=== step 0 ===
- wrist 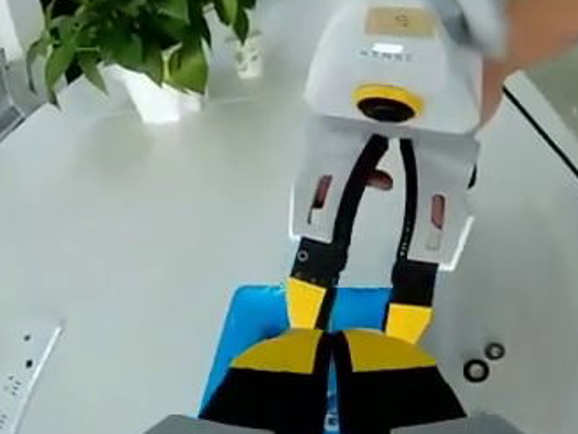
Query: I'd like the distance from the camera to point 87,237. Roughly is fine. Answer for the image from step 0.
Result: 41 centimeters
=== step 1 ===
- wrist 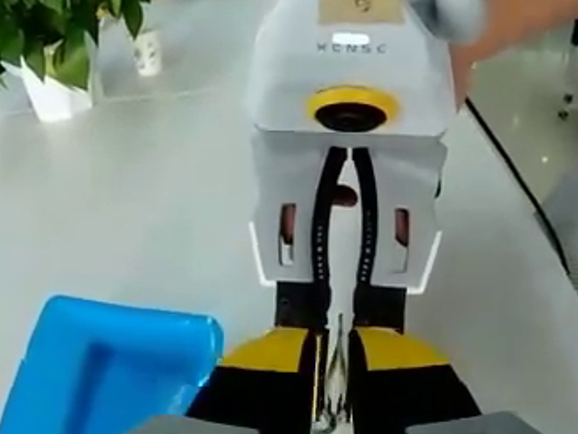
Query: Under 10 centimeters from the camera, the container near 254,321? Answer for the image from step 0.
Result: no
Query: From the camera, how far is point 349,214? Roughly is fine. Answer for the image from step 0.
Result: 19 centimeters
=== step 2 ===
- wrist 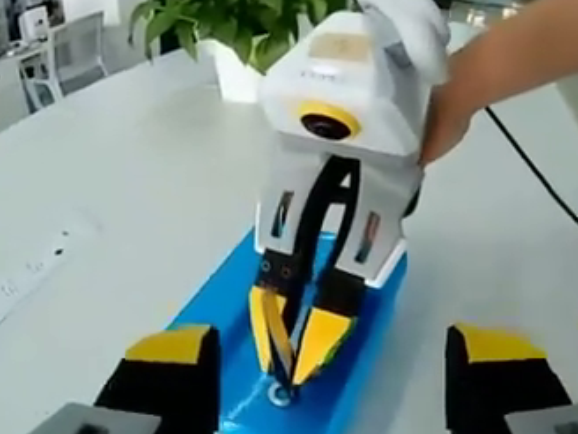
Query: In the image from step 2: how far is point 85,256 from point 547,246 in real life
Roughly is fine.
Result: 47 centimeters
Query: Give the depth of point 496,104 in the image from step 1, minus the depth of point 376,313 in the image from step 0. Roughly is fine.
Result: 179 centimeters
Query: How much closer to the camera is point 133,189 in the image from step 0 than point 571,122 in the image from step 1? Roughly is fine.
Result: 134 centimeters
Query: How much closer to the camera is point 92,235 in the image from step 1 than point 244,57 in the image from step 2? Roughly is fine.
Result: 22 centimeters
